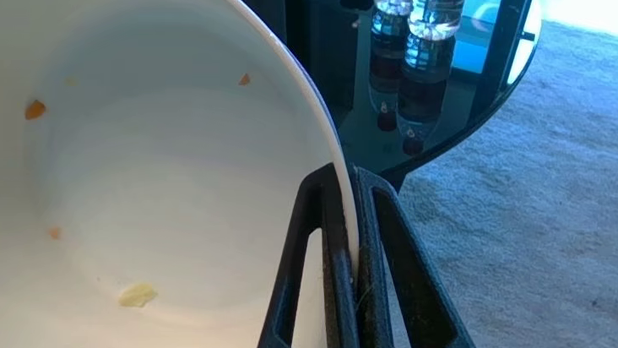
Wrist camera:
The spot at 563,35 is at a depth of 1519 mm.
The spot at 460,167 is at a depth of 1153 mm.
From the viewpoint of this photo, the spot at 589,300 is 942 mm away.
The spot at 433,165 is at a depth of 1157 mm.
